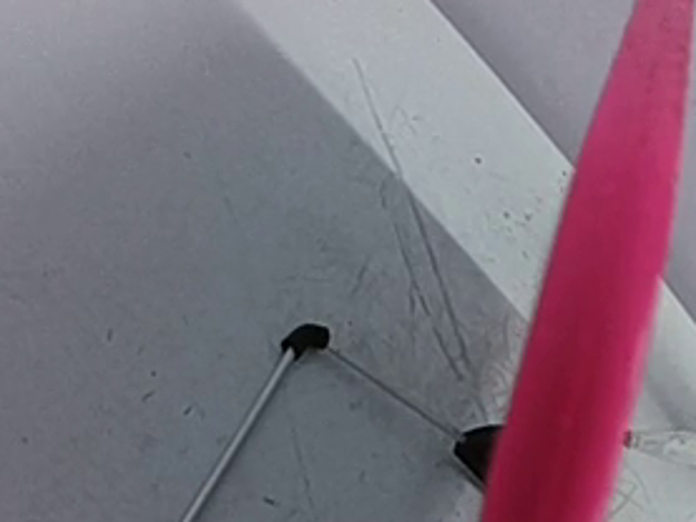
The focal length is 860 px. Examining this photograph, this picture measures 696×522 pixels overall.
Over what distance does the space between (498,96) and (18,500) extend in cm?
54.1

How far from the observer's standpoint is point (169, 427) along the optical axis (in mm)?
329

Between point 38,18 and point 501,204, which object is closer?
point 38,18

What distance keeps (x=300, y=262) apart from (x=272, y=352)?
2.47 inches

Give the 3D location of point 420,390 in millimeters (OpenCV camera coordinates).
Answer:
(37, 66, 435)

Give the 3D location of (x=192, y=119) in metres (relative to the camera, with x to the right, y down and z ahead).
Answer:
(-0.082, -0.076, 0.445)

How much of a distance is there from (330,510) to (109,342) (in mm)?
117

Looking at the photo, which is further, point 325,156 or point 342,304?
point 325,156

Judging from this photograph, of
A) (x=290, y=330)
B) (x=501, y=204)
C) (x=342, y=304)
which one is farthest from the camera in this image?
(x=501, y=204)

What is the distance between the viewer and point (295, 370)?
38.9cm

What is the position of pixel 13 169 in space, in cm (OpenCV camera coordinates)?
(-14.5, -4.2, 35.4)

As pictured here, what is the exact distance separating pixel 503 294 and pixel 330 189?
13.4 cm

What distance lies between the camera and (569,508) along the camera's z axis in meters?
0.040

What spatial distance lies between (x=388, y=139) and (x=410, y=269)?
0.358 ft

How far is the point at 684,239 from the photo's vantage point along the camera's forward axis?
720mm

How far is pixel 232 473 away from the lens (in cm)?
33.6

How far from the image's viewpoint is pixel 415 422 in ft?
1.375

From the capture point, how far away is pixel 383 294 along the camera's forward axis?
0.460 meters

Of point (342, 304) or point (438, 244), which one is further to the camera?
point (438, 244)

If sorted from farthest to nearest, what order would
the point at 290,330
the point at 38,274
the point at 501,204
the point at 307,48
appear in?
the point at 501,204 → the point at 307,48 → the point at 290,330 → the point at 38,274

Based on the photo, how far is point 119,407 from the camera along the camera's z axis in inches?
12.65

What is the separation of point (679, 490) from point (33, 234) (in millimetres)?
444

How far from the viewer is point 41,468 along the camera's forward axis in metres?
0.287
